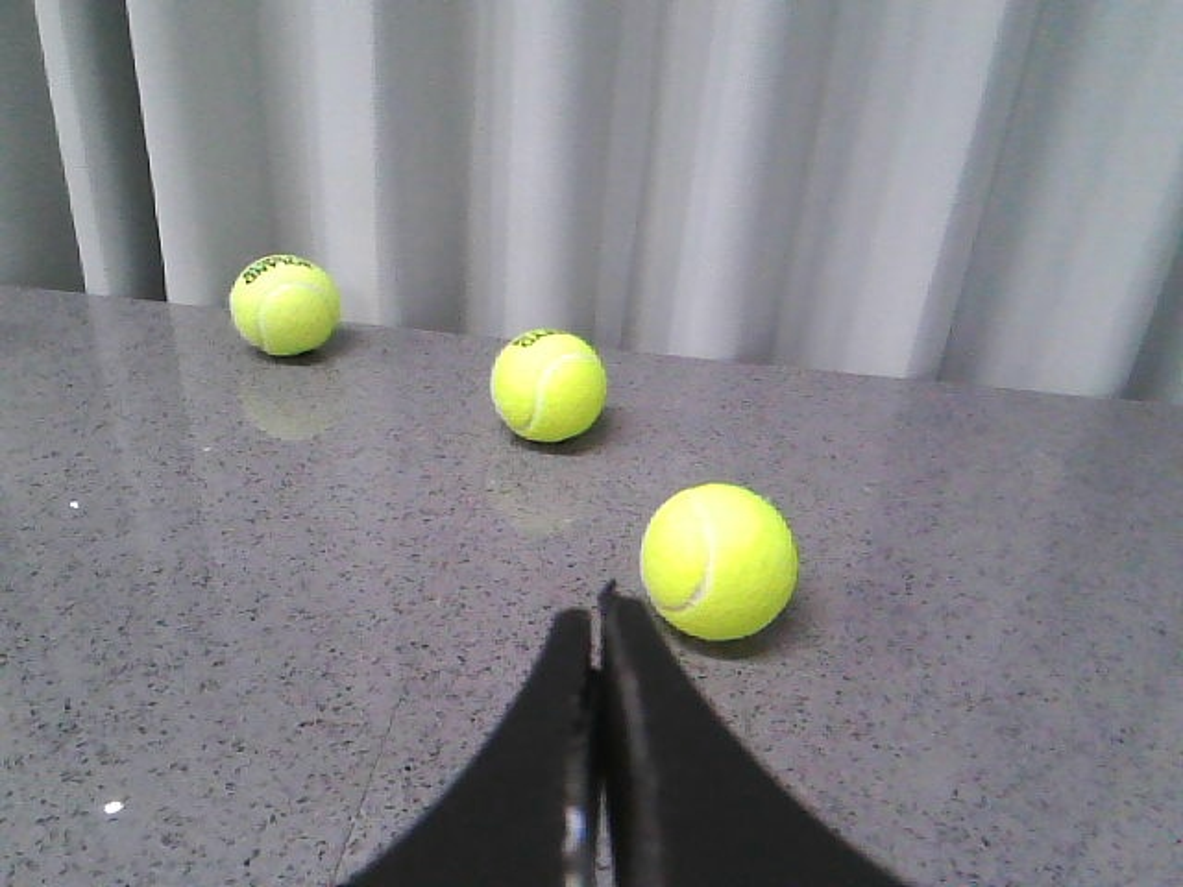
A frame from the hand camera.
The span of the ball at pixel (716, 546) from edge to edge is 6.5 cm.
